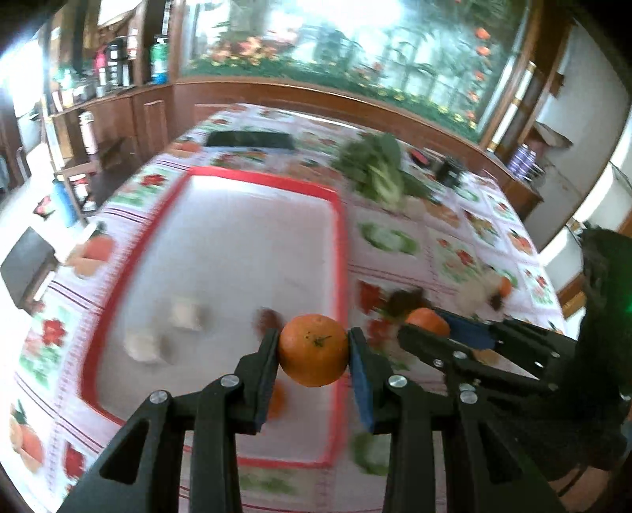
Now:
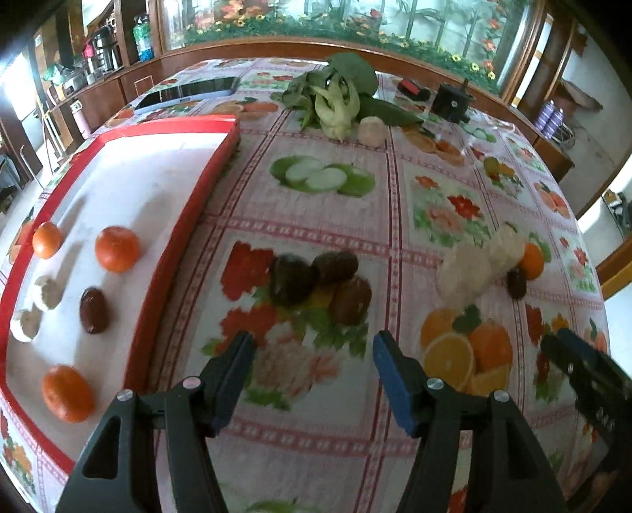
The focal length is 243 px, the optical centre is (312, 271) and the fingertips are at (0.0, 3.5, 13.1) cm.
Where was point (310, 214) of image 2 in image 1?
[390, 264]
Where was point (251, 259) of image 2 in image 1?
[368, 290]
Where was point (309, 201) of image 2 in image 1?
[387, 256]
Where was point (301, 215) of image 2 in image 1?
[385, 265]
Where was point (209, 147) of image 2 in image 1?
[313, 208]
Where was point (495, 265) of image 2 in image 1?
[484, 292]
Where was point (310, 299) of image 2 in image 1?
[403, 313]
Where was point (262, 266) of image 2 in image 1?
[375, 295]
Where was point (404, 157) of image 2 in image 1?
[428, 225]
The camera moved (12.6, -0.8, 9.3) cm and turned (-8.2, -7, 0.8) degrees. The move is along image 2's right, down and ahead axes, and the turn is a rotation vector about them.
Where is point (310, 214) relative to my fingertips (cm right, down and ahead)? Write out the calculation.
In image 1: (390, 264)
Lens distortion: small
Corrected for the turn = (390, 264) rotated by (8.2, 7, -0.8) degrees = (425, 226)
Shift in x = 425 - 310 = 115 px
Pixels from centre = 425 - 312 = 113 px
Depth = (focal length · move right - pixels from centre · move ahead) / shift = (243 · 12.6 - 113 · 9.3) / 115 = (3061.8 - 1050.9) / 115 = 2010.9 / 115 = 17.5 cm
Right of the camera = (x - centre x) · depth / focal length = (310 - 312) · 17.5 / 243 = -0.1 cm
Down from the camera = (y - centre y) · depth / focal length = (214 - 271) · 17.5 / 243 = -4.1 cm
Offset = (right, down, depth) - fingertips = (-0.1, -4.1, 17.5) - (0.0, 3.5, 13.1) = (-0.1, -7.6, 4.4) cm
Would the fingertips close on that exact spot? no
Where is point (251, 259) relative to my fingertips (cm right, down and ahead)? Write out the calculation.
In image 1: (368, 290)
Lens distortion: small
Corrected for the turn = (368, 290) rotated by (8.2, 7, -0.8) degrees = (400, 254)
Shift in x = 400 - 251 = 149 px
Pixels from centre = 400 - 312 = 88 px
Depth = (focal length · move right - pixels from centre · move ahead) / shift = (243 · 12.6 - 88 · 9.3) / 149 = (3061.8 - 818.4) / 149 = 2243.4 / 149 = 15.1 cm
Right of the camera = (x - centre x) · depth / focal length = (251 - 312) · 15.1 / 243 = -3.8 cm
Down from the camera = (y - centre y) · depth / focal length = (259 - 271) · 15.1 / 243 = -0.7 cm
Offset = (right, down, depth) - fingertips = (-3.8, -0.7, 15.1) - (0.0, 3.5, 13.1) = (-3.8, -4.2, 2.0) cm
Would the fingertips close on that exact spot? no
